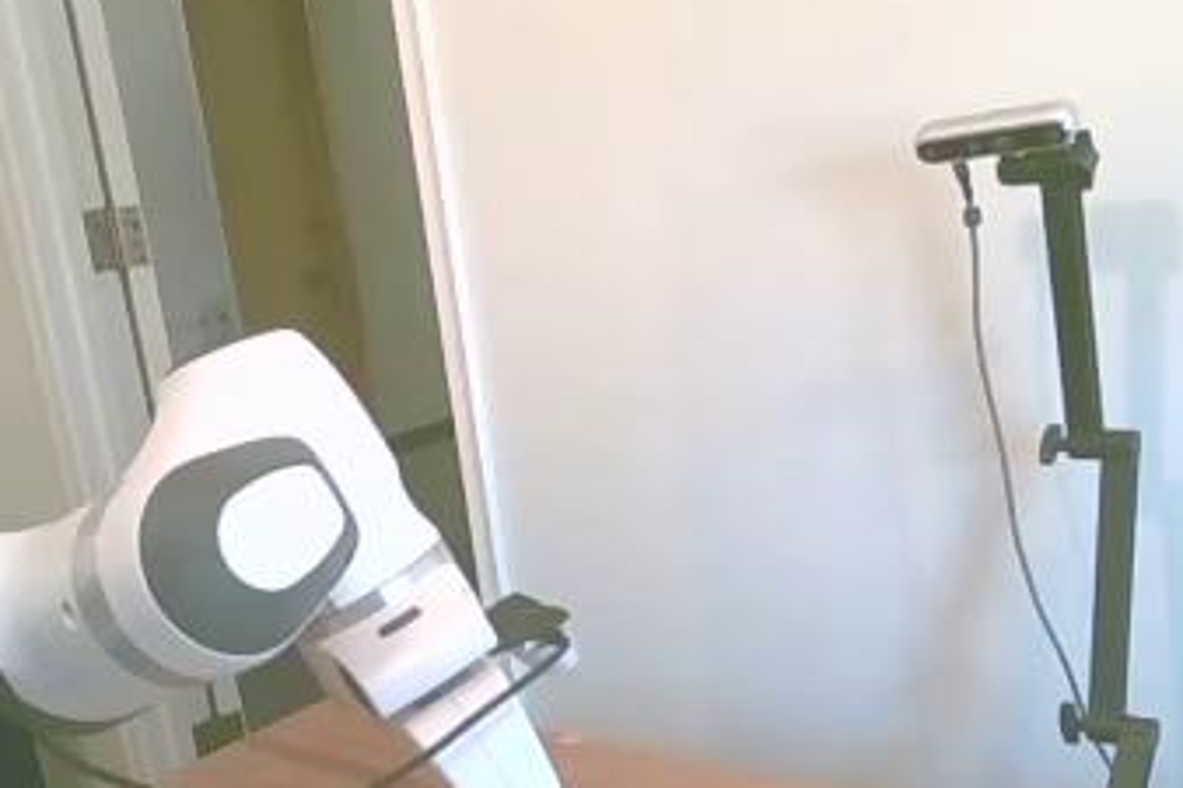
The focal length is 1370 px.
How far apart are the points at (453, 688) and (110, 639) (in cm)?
14.7
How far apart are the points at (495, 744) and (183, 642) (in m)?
0.14
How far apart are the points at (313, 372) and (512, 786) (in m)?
0.21
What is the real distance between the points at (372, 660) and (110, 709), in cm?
11.9
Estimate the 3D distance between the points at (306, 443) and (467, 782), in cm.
16.8
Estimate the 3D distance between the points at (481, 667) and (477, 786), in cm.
5.3
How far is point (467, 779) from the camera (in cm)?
59.7
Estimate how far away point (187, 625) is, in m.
0.55
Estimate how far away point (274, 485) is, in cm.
57.7
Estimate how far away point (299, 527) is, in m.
0.58
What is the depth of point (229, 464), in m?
0.57
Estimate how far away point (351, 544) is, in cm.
60.4
